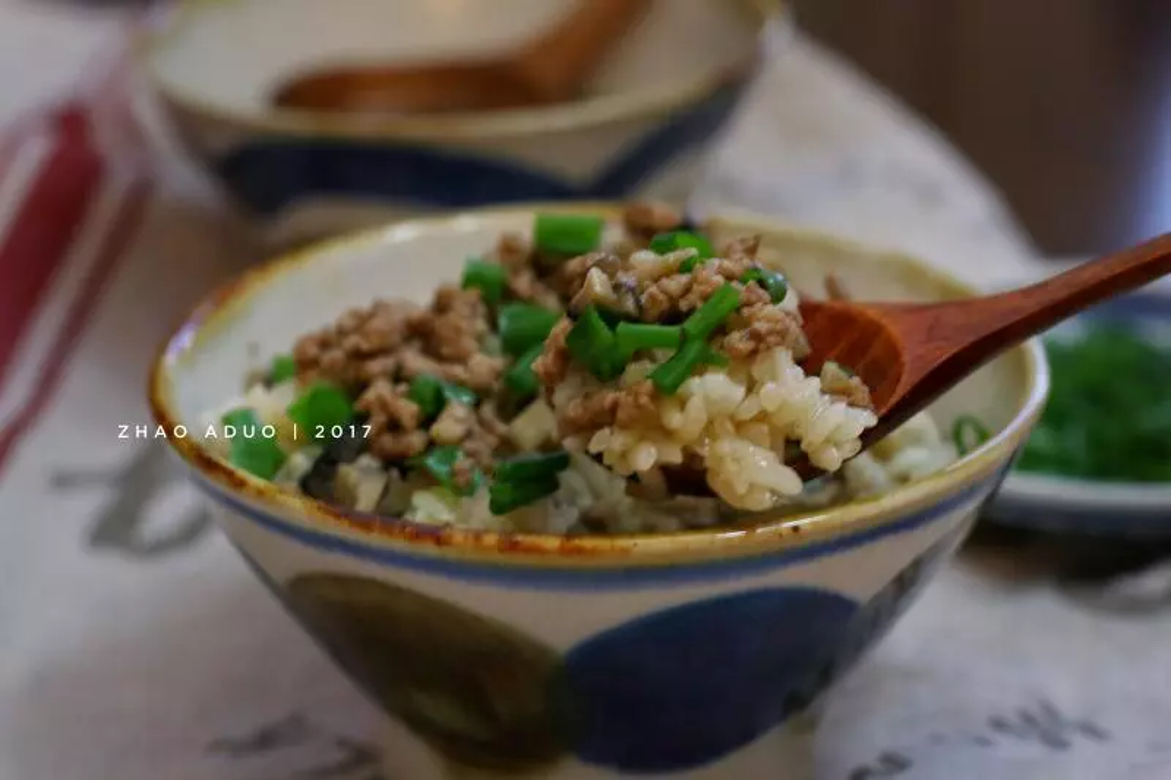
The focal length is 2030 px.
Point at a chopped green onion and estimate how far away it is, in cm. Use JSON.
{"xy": [532, 466], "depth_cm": 28.3}
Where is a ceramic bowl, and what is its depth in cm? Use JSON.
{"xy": [583, 600], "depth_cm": 25.7}
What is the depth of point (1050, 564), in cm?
35.7
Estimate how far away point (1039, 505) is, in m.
0.345
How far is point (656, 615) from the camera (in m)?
0.259
